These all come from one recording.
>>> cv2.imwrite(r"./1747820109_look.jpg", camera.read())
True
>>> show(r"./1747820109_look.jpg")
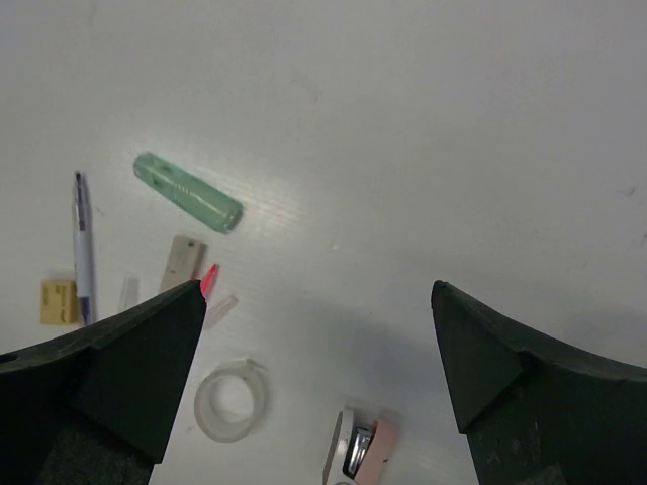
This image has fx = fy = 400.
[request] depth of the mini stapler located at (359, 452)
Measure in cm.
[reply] 27.9 cm
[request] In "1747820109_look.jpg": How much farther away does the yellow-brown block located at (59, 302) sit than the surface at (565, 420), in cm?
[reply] 22.3 cm
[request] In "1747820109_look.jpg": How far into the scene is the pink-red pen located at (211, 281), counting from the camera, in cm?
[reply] 29.7 cm
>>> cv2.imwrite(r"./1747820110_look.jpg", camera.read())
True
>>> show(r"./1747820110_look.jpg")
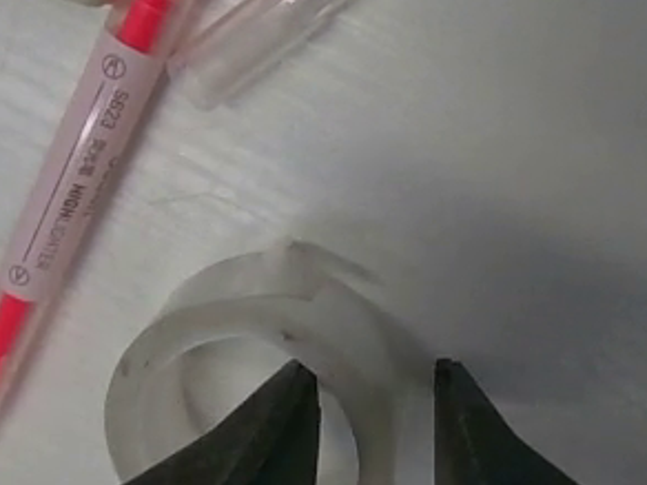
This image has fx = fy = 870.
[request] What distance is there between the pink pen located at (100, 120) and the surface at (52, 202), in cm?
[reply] 1.7 cm
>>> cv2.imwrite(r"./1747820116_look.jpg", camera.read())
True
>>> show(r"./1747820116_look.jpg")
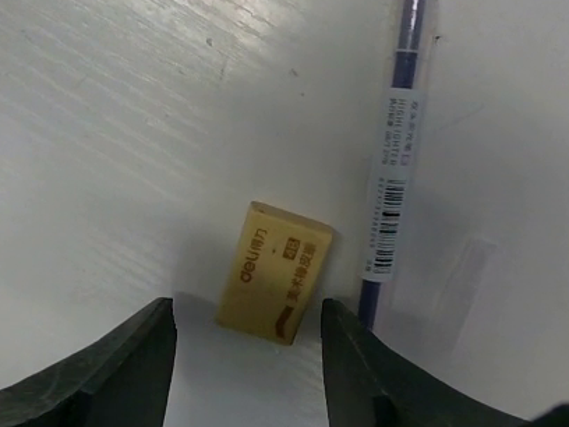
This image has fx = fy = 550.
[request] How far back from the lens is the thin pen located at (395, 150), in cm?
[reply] 14.1 cm
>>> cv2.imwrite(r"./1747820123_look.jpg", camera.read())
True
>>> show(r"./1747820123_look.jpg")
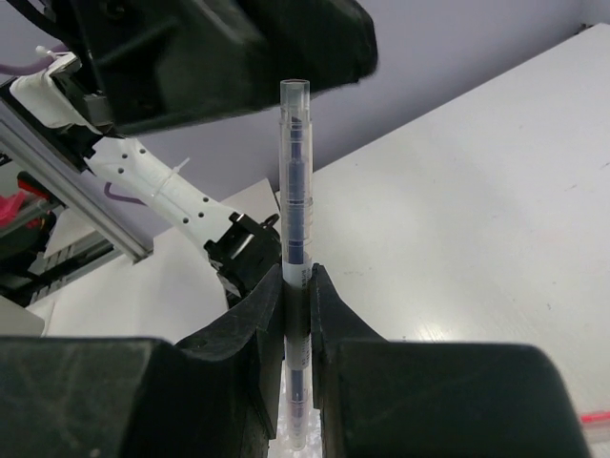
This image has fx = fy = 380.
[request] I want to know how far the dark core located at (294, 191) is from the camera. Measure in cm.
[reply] 11.3 cm
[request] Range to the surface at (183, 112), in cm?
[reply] 11.1 cm
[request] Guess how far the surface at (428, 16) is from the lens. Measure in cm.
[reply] 66.1 cm
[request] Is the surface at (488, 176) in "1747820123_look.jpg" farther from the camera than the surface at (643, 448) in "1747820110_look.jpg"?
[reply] Yes
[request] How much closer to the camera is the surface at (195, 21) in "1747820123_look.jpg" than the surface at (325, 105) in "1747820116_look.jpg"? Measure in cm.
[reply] 5.1 cm
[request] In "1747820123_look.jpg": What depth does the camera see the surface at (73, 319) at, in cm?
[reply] 71.1 cm
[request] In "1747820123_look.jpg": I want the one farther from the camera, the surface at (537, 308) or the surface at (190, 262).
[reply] The surface at (190, 262)
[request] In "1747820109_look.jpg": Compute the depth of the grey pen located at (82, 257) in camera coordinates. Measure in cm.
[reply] 29.3 cm
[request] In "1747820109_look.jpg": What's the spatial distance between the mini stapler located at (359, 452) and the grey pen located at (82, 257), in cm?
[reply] 24.8 cm
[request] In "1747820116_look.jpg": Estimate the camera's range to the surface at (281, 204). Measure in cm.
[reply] 14.5 cm
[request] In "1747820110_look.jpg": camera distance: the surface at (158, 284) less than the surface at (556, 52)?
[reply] No
